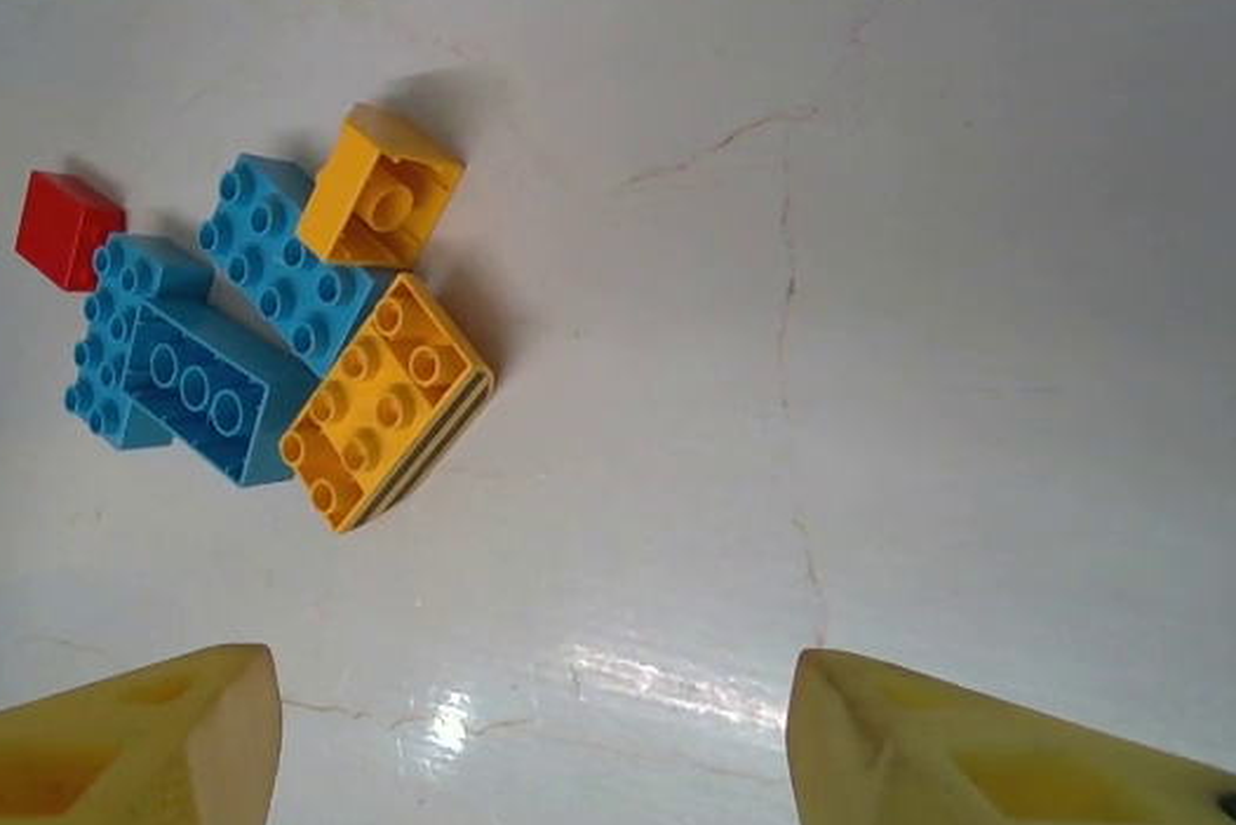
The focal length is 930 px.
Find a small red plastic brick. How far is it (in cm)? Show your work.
Pixel: (69, 219)
Edge pixels: (40, 272), (86, 185)
Apparent size = √((86 − 40)² + (272 − 185)²) = 98 px
Physical size ≈ 3.5 cm
Distance from the camera = focal length × physical size ÷ apparent size = 930 × 3.5 ÷ 98 = 33.2 cm
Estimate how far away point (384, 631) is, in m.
0.25
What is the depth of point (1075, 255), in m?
0.16
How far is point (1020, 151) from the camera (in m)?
0.16
